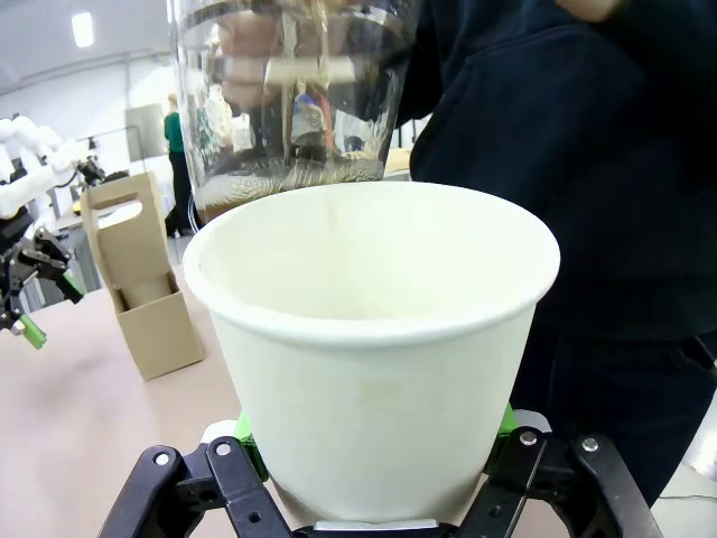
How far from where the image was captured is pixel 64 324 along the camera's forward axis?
22.87 inches

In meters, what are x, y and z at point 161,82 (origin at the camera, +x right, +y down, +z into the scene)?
(-2.987, -2.959, 5.190)

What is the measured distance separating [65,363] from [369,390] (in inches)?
23.11

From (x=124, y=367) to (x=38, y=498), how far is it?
225 mm

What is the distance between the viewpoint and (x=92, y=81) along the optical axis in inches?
177.75

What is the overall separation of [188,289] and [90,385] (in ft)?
0.932

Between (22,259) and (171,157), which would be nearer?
(22,259)

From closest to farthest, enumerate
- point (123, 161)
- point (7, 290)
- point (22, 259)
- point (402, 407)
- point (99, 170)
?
point (402, 407)
point (7, 290)
point (22, 259)
point (99, 170)
point (123, 161)

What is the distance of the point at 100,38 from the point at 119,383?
5.029 meters

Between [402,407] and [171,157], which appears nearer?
[402,407]

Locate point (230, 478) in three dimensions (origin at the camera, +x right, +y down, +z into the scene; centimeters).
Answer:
(-3.3, 5.1, 9.1)

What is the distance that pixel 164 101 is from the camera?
5.316 meters

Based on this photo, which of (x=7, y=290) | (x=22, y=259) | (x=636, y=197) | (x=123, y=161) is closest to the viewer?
(x=636, y=197)

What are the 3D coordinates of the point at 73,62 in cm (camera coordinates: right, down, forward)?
(-384.9, -290.3, 395.6)

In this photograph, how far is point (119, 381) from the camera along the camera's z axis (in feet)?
1.397

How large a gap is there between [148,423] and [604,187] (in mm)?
444

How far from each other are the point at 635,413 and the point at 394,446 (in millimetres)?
313

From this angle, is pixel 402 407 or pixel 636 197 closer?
pixel 402 407

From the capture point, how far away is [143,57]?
4891 mm

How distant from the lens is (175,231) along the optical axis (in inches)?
171.97

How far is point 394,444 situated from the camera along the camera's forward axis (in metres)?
0.076

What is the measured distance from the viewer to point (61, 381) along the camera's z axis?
42.2cm

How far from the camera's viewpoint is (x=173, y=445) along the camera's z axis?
32.9 cm
